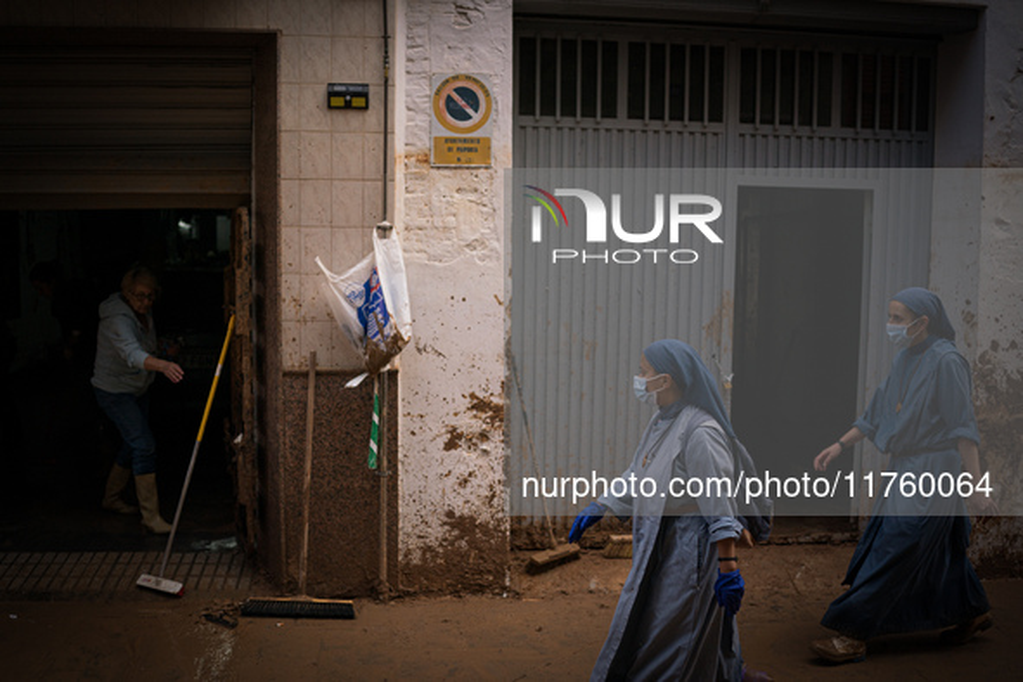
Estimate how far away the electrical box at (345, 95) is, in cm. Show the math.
Opposite edges: (326, 96), (369, 96)
Physical size ≈ 24.1 cm
Size in the image = 369 - 326 = 43 px
Focal length ≈ 890 px
Distance = focal length · physical size / size in the image = 890 · 24.1 / 43 = 498.8 cm
